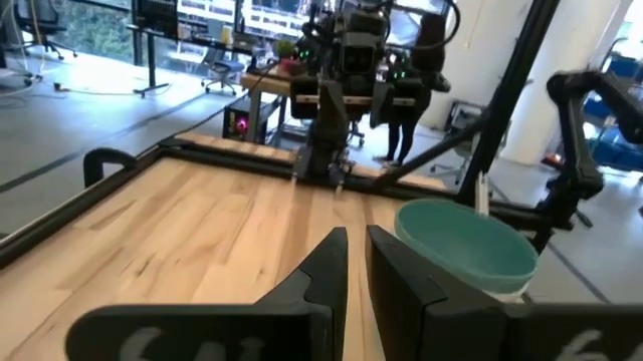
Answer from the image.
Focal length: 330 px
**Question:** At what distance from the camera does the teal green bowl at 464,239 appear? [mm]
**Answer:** 404 millimeters.

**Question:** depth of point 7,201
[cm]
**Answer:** 184.3 centimeters.

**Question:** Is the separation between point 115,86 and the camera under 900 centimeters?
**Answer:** Yes.

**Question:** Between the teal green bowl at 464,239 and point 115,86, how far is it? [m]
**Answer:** 4.906 meters.

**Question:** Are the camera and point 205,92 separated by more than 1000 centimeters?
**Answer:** No.

